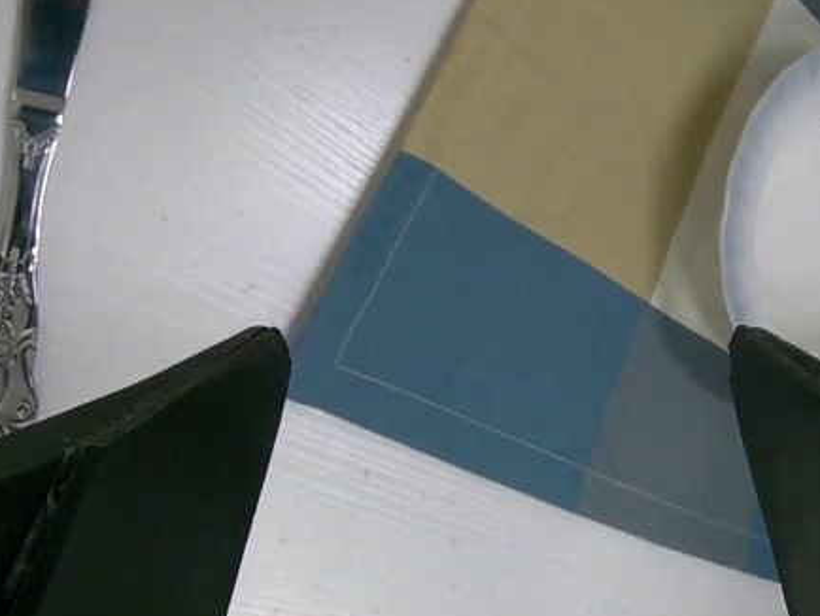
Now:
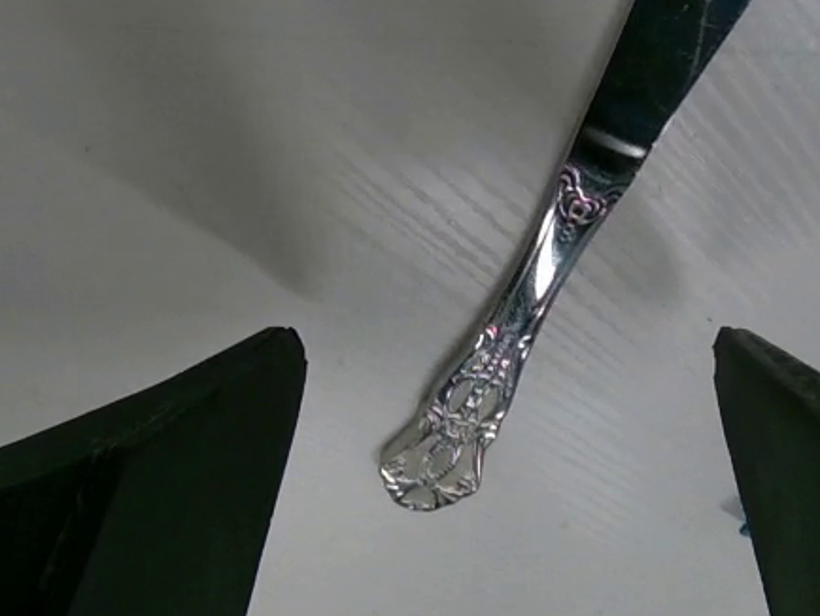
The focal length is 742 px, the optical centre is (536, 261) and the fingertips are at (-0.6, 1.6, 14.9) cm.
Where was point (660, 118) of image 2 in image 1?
[64, 80]
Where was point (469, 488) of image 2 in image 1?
[30, 409]
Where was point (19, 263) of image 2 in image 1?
out of view
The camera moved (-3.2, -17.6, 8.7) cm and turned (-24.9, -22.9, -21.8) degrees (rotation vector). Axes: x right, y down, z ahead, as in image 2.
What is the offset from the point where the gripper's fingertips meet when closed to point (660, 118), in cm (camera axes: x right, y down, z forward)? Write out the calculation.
Same point in image 1: (64, 80)
Lens distortion: small
With the camera's turn undone = (64, 80) rotated by (24.9, 22.9, 21.8) degrees = (510, -404)
Disparity in y = -404 - 118 = -522 px
Pixels from centre = -404 - 261 = -665 px
Depth = (focal length · move down - pixels from centre · move ahead) / disparity = (742 · (-17.6) - (-665) · 8.7) / (-522) = (-13059.2 - (-5785.5)) / (-522) = -7273.7 / (-522) = 13.9 cm
Right of the camera = (x - centre x) · depth / focal length = (660 - 536) · 13.9 / 742 = 2.3 cm
Down from the camera = (y - centre y) · depth / focal length = (118 - 261) · 13.9 / 742 = -2.7 cm
Offset = (right, down, depth) - fingertips = (2.3, -2.7, 13.9) - (-0.6, 1.6, 14.9) = (2.9, -4.3, -1.0) cm
Between the fingers? no
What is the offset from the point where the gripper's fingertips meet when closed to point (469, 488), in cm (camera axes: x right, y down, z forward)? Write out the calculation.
Same point in image 1: (30, 409)
Lens distortion: small
With the camera's turn undone = (30, 409) rotated by (24.9, 22.9, 21.8) degrees = (411, -39)
Disparity in y = -39 - 488 = -527 px
Pixels from centre = -39 - 261 = -300 px
Depth = (focal length · move down - pixels from centre · move ahead) / disparity = (742 · (-17.6) - (-300) · 8.7) / (-527) = (-13059.2 - (-2610)) / (-527) = -10449.2 / (-527) = 19.8 cm
Right of the camera = (x - centre x) · depth / focal length = (469 - 536) · 19.8 / 742 = -1.8 cm
Down from the camera = (y - centre y) · depth / focal length = (488 - 261) · 19.8 / 742 = 6.1 cm
Offset = (right, down, depth) - fingertips = (-1.8, 6.1, 19.8) - (-0.6, 1.6, 14.9) = (-1.2, 4.5, 4.9) cm
Between the fingers? no
